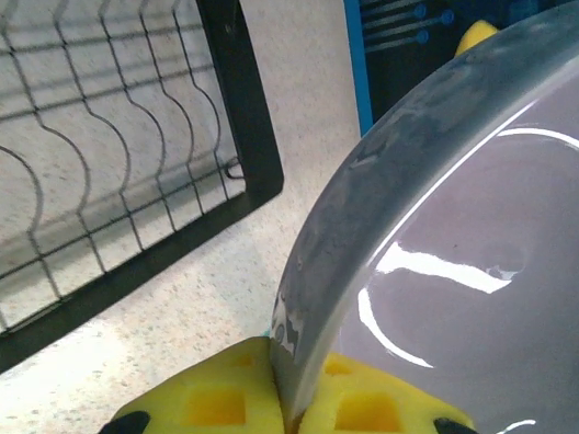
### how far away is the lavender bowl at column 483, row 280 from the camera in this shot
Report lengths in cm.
13.3 cm.

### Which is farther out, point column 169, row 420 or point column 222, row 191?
Point column 222, row 191.

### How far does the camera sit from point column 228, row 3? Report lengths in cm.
35.8 cm.

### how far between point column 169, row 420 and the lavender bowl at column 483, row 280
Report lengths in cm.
10.6 cm.

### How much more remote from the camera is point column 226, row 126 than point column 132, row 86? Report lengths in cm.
8.6 cm.

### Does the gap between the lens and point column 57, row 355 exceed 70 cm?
No.

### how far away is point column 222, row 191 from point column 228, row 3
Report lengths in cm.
17.6 cm.

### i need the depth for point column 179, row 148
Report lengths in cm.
39.6 cm.

